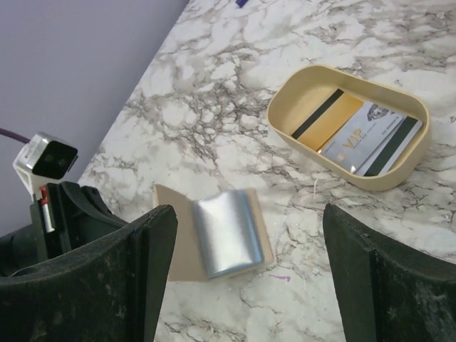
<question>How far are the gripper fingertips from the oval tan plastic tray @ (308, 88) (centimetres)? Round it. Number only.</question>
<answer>31</answer>
